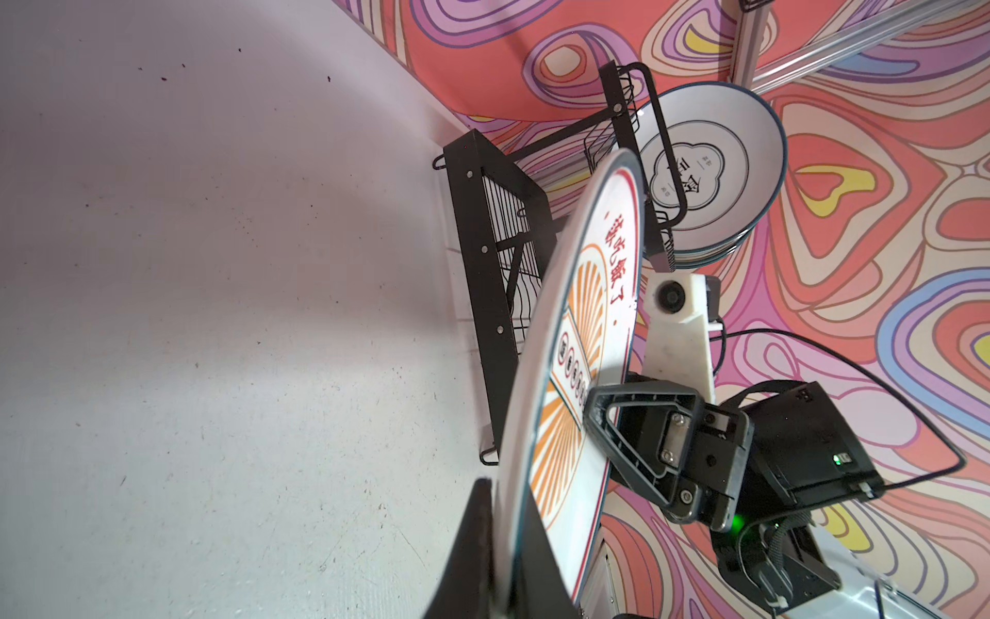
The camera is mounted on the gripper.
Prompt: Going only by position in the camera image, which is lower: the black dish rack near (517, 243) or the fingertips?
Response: In the camera image, the fingertips appear lower than the black dish rack near (517, 243).

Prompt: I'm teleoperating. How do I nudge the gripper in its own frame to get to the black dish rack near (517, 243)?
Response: It's 2.4 cm right, 3.7 cm down and 33.4 cm forward in the gripper's frame.

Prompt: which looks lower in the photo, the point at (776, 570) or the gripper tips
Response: The point at (776, 570) is lower in the photo.

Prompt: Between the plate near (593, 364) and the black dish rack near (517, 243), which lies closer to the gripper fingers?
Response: The plate — that one's closer.

